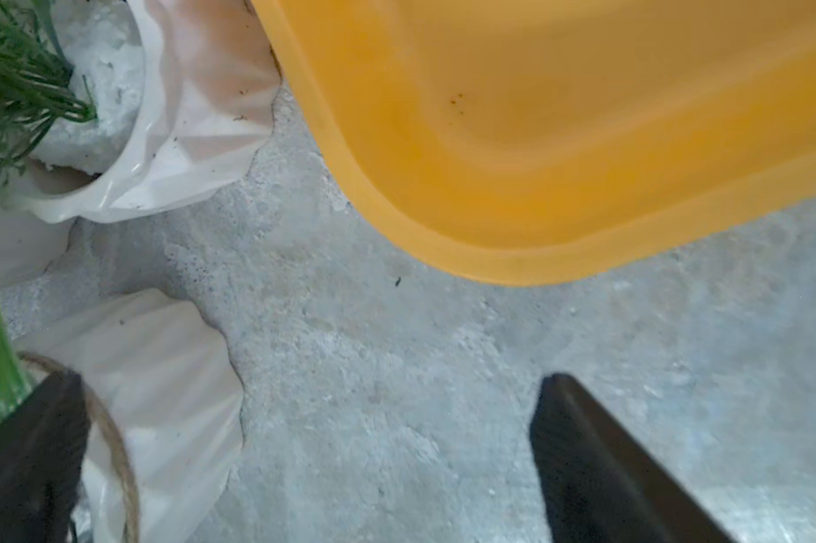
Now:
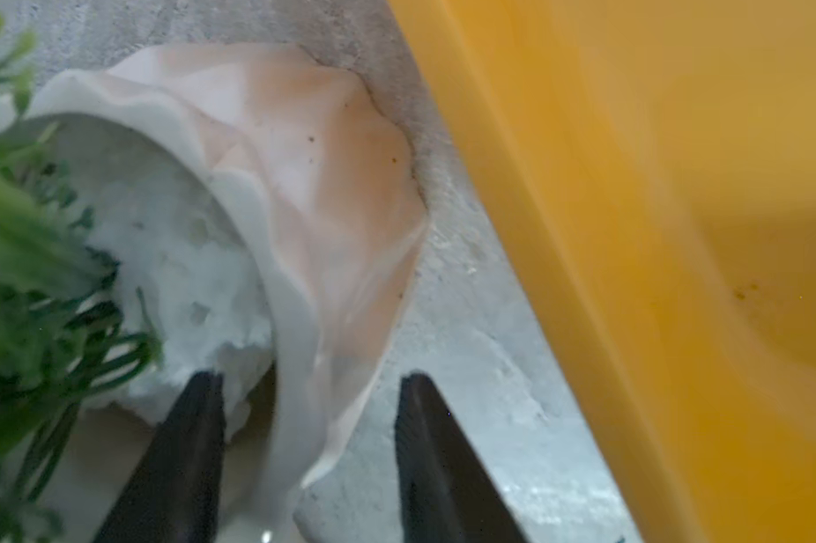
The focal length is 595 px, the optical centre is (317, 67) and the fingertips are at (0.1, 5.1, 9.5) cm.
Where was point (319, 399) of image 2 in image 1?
[165, 95]
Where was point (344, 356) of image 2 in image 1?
[187, 84]
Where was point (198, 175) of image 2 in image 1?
out of view
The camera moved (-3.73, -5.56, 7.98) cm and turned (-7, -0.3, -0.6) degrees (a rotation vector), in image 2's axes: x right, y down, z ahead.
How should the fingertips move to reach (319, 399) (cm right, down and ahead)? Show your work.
In image 1: (165, 95)
Lens distortion: small
Corrected for the turn = (165, 95) rotated by (7, 0.3, 0.6) degrees = (168, 21)
Shift in y = 21 - 399 = -378 px
Pixels from centre = 21 - 67 = -46 px
Depth = (focal length * move down - pixels from centre * move ahead) / shift = (595 * (-5.56) - (-46) * 7.98) / (-378) = (-3308.2 - (-367.08)) / (-378) = -2941.12 / (-378) = 7.8 cm
Right of the camera: about 0.0 cm
Down from the camera: about 4.1 cm
From the fingertips = (right, down, depth) - fingertips = (0.0, 4.1, 7.8) - (0.1, 5.1, 9.5) = (-0.1, -1.0, -1.7) cm
Would closing now pinch that exact spot? maybe
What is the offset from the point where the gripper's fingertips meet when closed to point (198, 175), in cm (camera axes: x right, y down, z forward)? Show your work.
In image 1: out of view, so can't triangulate
Depth: about 9.2 cm
Right of the camera = (x - centre x) * depth / focal length = (198 - 317) * 9.2 / 595 = -1.8 cm
Down from the camera = (y - centre y) * depth / focal length = (175 - 67) * 9.2 / 595 = 1.7 cm
From the fingertips = (right, down, depth) - fingertips = (-1.8, 1.7, 9.2) - (0.1, 5.1, 9.5) = (-1.9, -3.4, -0.3) cm
Would closing now pinch that exact spot? no
